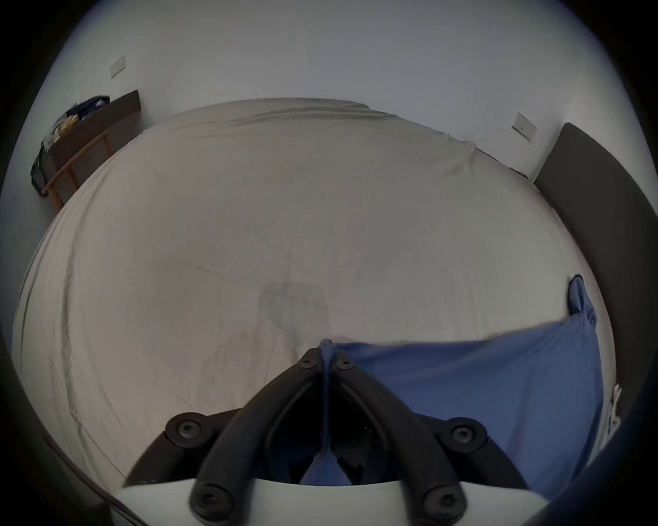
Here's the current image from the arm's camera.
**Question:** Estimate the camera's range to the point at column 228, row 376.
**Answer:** I'd estimate 10.4 cm.

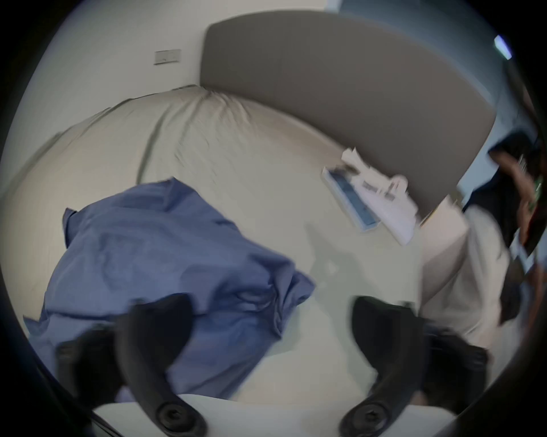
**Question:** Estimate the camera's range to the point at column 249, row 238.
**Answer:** I'd estimate 20.6 cm.

